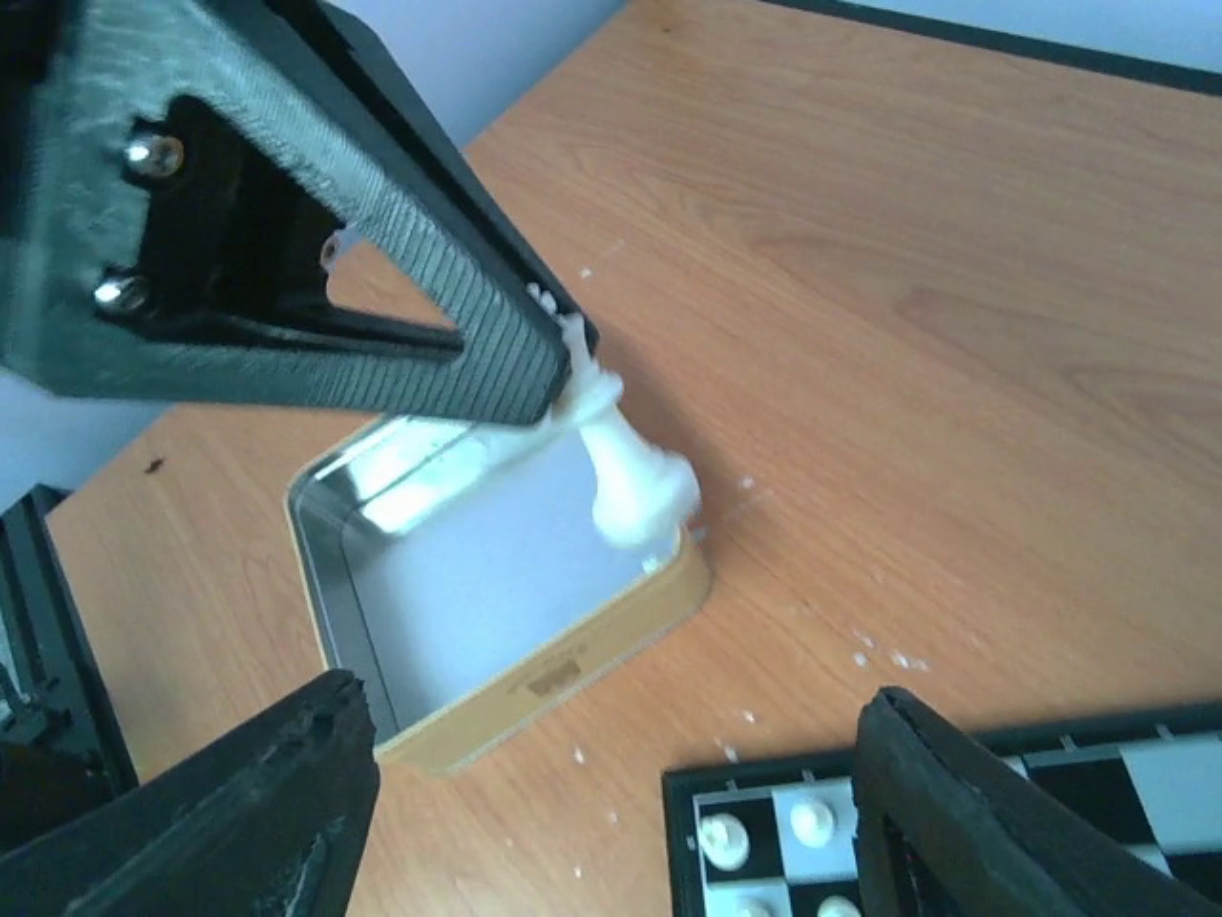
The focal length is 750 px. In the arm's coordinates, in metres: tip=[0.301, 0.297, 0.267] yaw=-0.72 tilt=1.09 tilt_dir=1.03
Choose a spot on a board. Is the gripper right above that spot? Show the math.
Board: at (1138, 774)
Where the gripper would land: (825, 861)
Gap right in the picture ≈ 0.113 m
Gap up in the picture ≈ 0.024 m
Picture right, in the arm's axes = (cos(yaw), sin(yaw)) = (cos(-0.72), sin(-0.72)) = (0.752, -0.659)
Picture up, in the arm's axes = (-sin(yaw), cos(yaw)) = (0.659, 0.752)
Move = gap right × picture right + gap up × picture up = 0.113 × (0.752, -0.659) + 0.024 × (0.659, 0.752) = (0.101, -0.056) m
Goal = tip + move = (0.301, 0.297) + (0.101, -0.056) = (0.402, 0.241) m
Distance to move = √(0.101² + (-0.056)²) = 0.115 m
Lined up (within 0.02 m)? 0.115 ≥ 0.02, so no
